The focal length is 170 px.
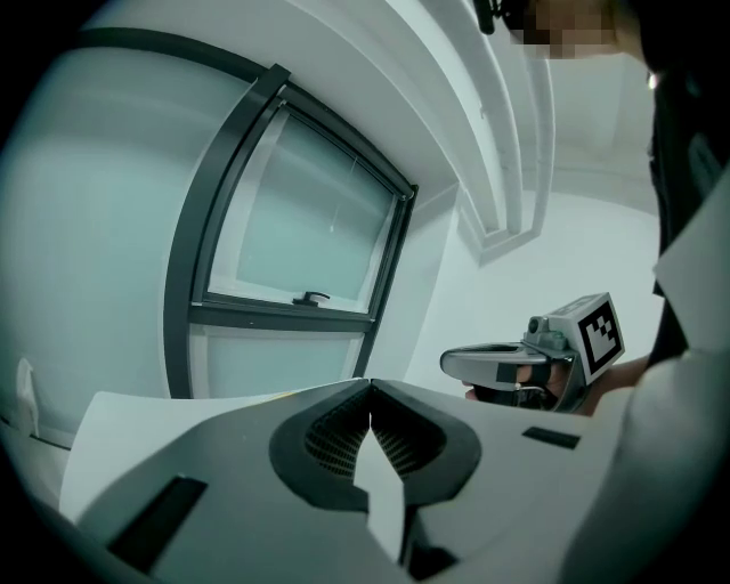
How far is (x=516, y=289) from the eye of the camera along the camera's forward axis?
1253mm

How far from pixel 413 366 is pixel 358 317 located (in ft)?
1.264

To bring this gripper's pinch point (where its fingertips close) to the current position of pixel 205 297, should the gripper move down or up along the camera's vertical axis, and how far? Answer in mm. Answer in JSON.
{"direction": "up", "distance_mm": 39}

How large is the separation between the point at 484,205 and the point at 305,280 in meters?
1.450

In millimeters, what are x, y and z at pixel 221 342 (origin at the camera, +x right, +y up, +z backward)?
(-550, -191, -529)

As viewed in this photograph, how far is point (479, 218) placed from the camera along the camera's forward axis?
128.8 centimetres

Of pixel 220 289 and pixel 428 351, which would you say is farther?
pixel 428 351

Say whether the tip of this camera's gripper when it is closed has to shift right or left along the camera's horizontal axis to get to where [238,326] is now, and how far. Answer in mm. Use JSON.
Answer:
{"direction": "left", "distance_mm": 452}

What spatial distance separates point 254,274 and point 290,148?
0.507m

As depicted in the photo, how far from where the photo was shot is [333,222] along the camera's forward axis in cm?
73.8

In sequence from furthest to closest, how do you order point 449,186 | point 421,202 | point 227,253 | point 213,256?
1. point 421,202
2. point 449,186
3. point 227,253
4. point 213,256

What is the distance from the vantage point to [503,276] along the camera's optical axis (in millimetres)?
1342

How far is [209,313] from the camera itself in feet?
1.430

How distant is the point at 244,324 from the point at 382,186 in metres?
0.939

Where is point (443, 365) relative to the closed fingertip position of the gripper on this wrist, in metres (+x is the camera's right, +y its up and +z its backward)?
(0.071, -0.022, -0.052)

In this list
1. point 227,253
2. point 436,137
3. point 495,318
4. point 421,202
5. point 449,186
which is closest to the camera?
point 227,253

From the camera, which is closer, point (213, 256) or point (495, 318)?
point (213, 256)

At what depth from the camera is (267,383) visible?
68.7 cm

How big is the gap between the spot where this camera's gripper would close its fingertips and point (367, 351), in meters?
0.924

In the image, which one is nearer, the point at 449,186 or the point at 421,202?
the point at 449,186

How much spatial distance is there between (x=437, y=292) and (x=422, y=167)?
67.0 centimetres

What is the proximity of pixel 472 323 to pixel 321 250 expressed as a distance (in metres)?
1.492

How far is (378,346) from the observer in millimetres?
950

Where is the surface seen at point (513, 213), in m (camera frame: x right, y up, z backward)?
(1.184, 0.635, -1.065)

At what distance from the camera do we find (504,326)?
4.178 feet

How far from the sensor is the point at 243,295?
55.7 centimetres

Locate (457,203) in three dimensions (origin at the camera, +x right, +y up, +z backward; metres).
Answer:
(0.485, 0.474, -0.794)
